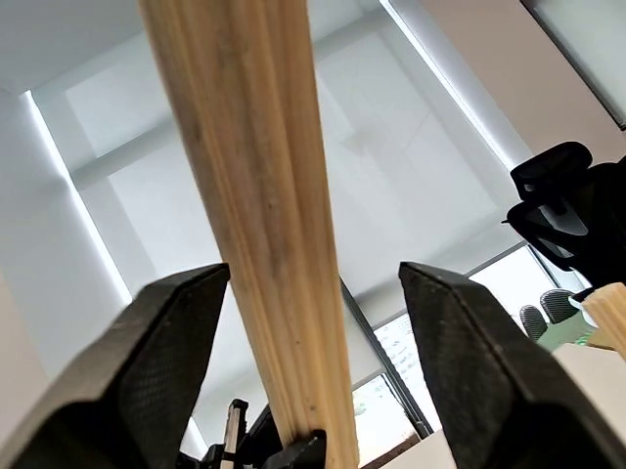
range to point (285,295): 0.105 metres.
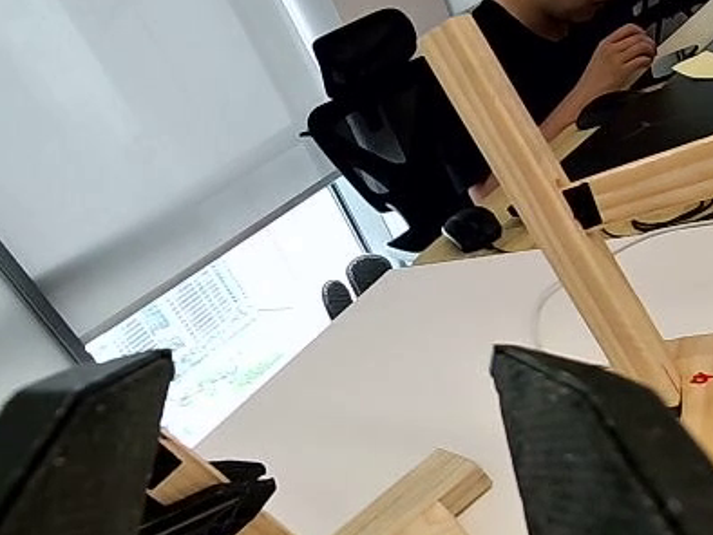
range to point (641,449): 0.061 metres.
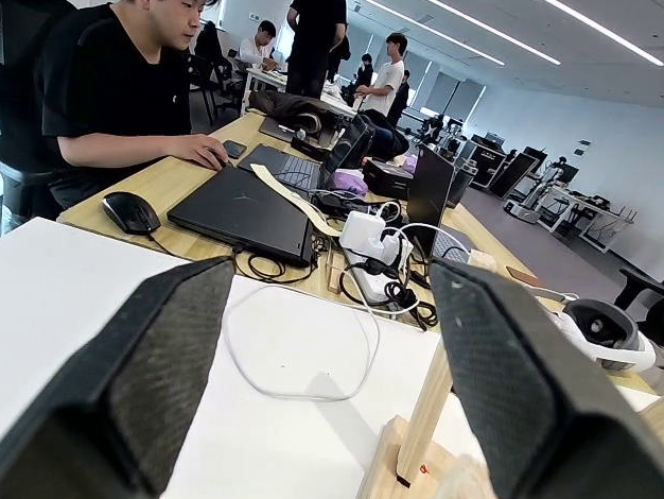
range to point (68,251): 0.435 metres.
